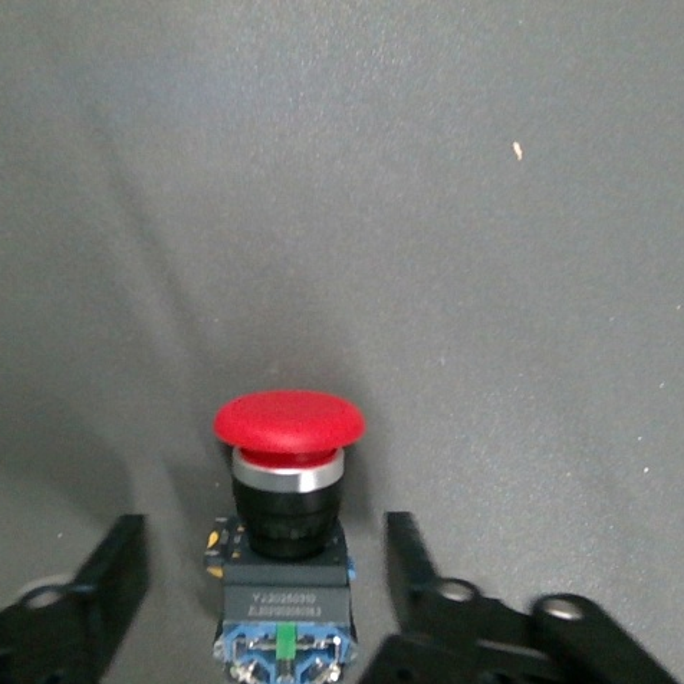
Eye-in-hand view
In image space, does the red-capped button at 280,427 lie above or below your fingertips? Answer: The red-capped button at 280,427 appears above the fingertips in the camera image.
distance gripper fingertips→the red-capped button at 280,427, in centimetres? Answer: Around 5.3 centimetres to the red-capped button at 280,427.
